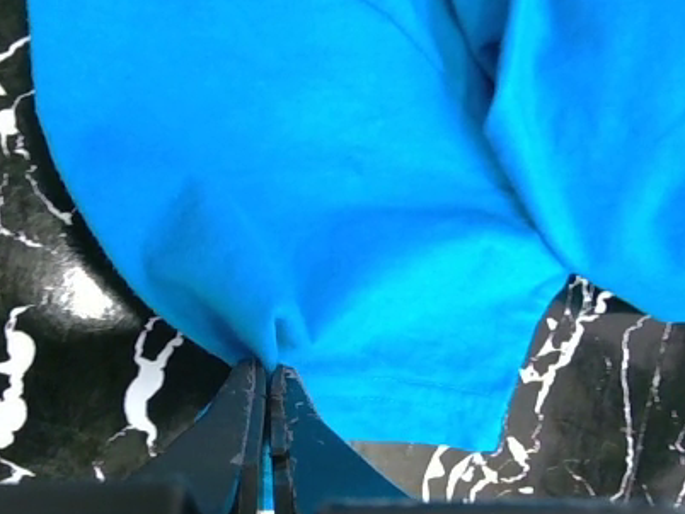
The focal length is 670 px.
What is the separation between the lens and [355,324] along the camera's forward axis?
0.181m

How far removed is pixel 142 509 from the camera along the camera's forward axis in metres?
0.033

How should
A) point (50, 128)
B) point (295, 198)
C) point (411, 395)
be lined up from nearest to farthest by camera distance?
1. point (50, 128)
2. point (295, 198)
3. point (411, 395)

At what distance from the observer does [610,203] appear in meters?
0.216

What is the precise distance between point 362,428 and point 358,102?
9.3 cm

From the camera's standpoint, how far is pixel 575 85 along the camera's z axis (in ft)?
0.682

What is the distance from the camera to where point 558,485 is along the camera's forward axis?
0.254 metres

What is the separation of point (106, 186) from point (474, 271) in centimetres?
11.2

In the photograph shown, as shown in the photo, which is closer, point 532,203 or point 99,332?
point 99,332

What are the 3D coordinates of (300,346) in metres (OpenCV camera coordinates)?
(-0.011, 0.023, 0.170)

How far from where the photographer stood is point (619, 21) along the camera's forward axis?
0.203 metres

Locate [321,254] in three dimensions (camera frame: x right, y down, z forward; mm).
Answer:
(-6, -1, 180)

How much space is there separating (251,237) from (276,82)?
44 mm

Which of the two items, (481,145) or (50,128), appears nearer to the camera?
(50,128)

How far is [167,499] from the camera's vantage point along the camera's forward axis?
0.035 meters

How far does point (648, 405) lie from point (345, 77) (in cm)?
19.1

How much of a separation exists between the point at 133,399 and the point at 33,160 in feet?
0.212

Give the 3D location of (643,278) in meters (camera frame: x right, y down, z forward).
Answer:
(0.098, 0.007, 0.226)

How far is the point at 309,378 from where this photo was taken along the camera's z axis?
0.591ft

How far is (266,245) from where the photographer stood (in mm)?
170

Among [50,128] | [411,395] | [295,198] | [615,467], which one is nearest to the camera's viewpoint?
[50,128]

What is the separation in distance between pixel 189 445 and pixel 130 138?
9.2cm

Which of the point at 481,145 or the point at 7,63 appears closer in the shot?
the point at 7,63
